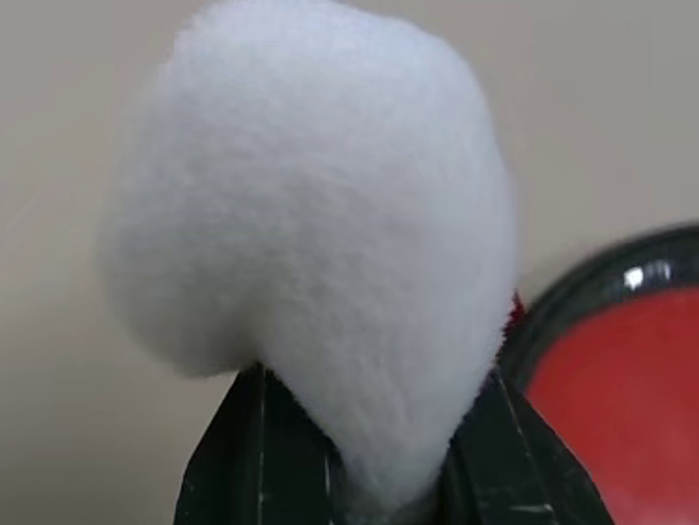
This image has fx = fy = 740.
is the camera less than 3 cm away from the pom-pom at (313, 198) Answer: No.
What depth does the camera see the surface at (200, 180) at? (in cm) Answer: 6.5
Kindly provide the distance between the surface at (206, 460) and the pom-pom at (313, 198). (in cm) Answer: 2.5
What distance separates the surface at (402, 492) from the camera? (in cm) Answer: 6.5
